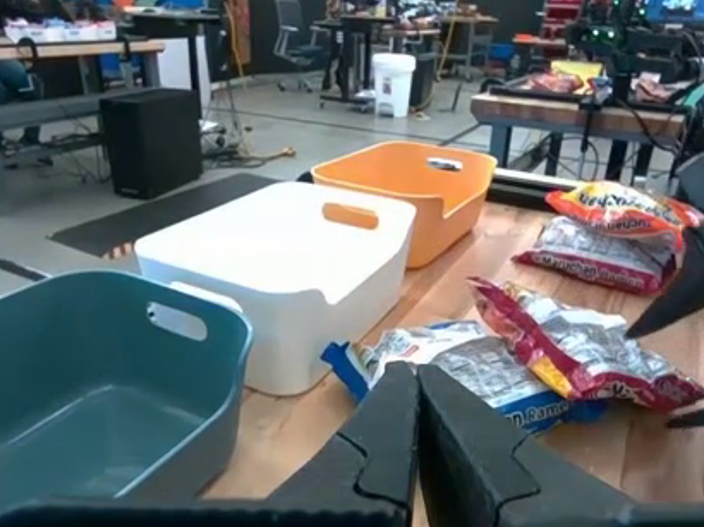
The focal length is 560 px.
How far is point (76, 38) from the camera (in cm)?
329.2
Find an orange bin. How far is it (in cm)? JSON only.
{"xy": [428, 175], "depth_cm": 71.5}
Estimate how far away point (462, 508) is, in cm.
7.2
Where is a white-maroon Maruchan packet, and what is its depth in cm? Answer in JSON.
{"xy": [619, 263], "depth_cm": 51.5}
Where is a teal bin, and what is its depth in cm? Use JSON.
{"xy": [43, 399], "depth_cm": 32.8}
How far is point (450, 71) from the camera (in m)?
5.920
